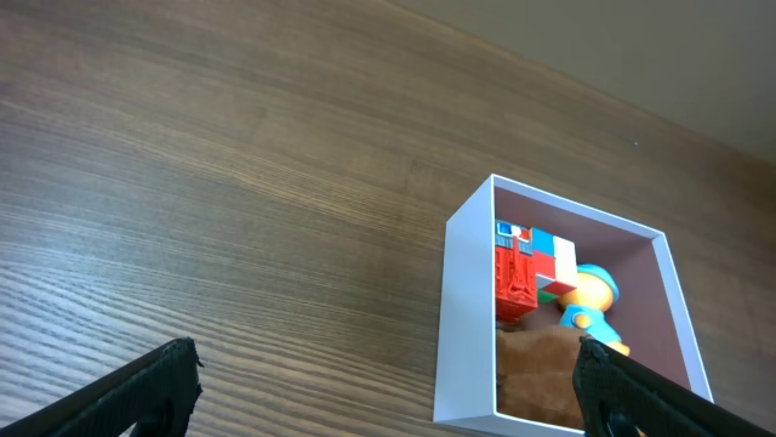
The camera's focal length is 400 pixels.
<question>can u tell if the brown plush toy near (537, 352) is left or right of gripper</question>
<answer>right</answer>
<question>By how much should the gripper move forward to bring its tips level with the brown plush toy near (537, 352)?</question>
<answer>around 16.4 centimetres</answer>
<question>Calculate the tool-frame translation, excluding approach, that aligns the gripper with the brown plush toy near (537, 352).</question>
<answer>right: 12.0 centimetres, then down: 16.1 centimetres</answer>
